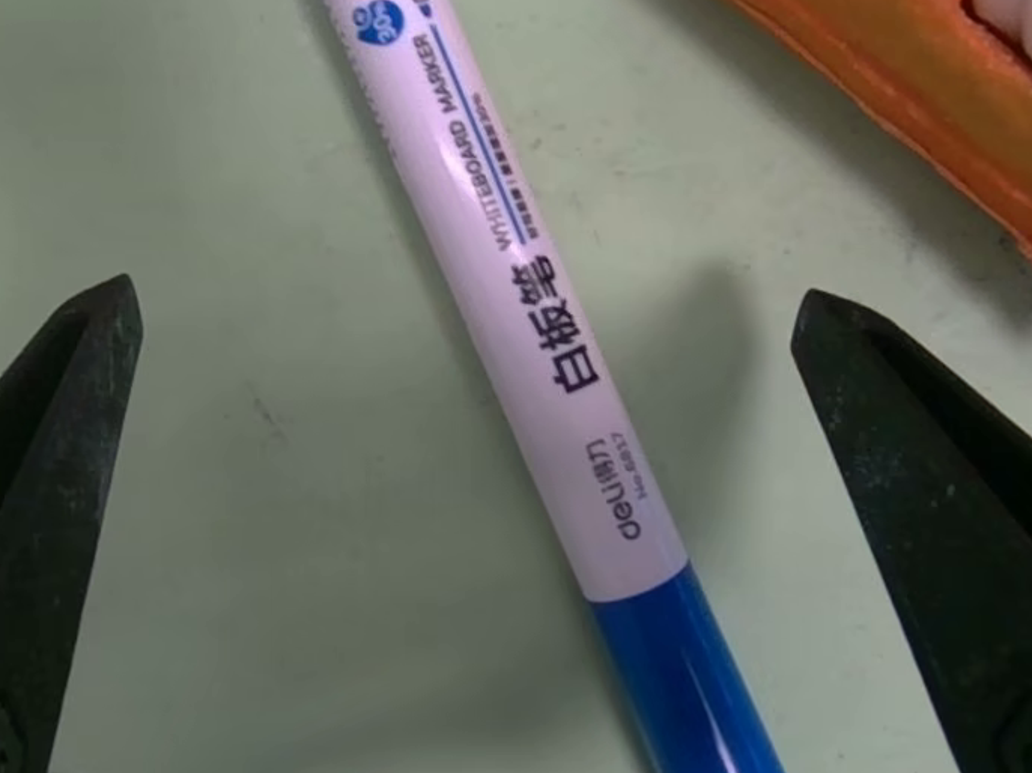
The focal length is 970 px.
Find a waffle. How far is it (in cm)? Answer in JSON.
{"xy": [931, 81], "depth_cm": 11.2}
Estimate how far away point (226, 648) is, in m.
0.150
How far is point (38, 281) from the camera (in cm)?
15.1
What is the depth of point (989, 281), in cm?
13.9
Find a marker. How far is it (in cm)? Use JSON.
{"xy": [503, 278], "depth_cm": 12.9}
